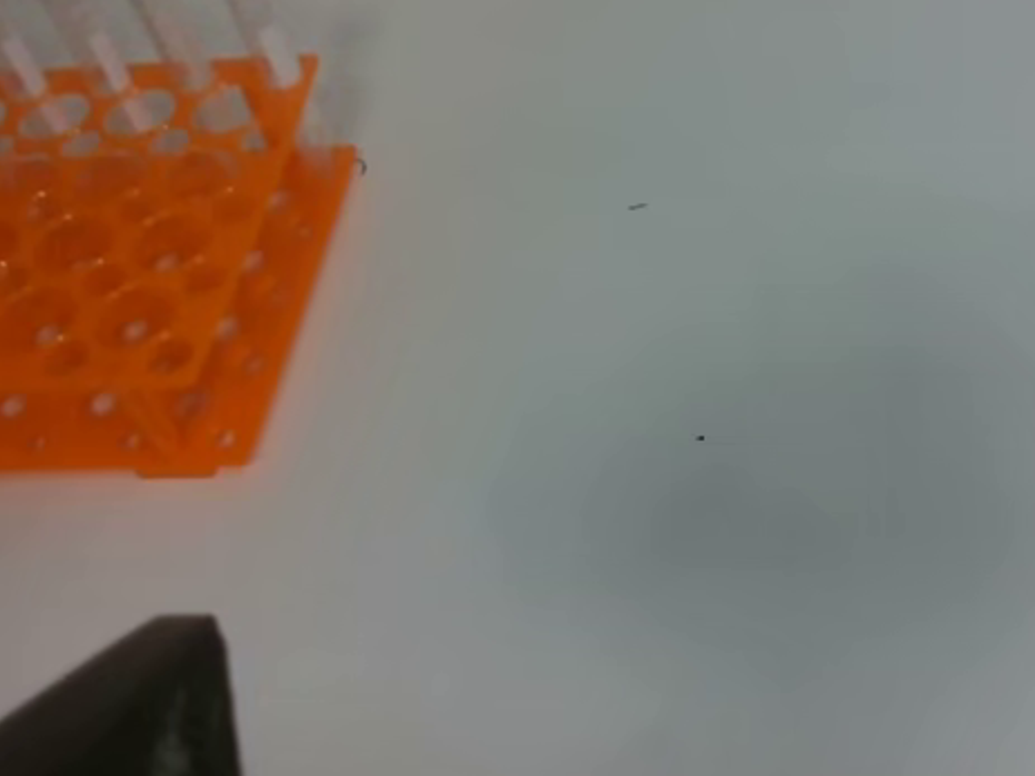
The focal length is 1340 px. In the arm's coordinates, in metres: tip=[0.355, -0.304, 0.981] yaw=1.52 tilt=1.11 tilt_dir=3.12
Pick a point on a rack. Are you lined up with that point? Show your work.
Rack: pixel (126, 316)
Where the gripper would land, going straight down: below the image
Error right in the image ≈ -0.217 m
Error up in the image ≈ 0.266 m
Image right, in the arm's axes = (cos(yaw), sin(yaw)) = (cos(1.52), sin(1.52)) = (0.051, 0.999)
Image up, in the arm's axes = (-sin(yaw), cos(yaw)) = (-0.999, 0.051)
Move = error right × image right + error up × image up = -0.217 × (0.051, 0.999) + 0.266 × (-0.999, 0.051) = (-0.277, -0.203) m
Goal = tip + move = (0.355, -0.304) + (-0.277, -0.203) = (0.078, -0.507) m
Length of the move = √((-0.277)² + (-0.203)²) = 0.343 m
Lined up (within 0.02 m)? 0.343 ≥ 0.02, so no
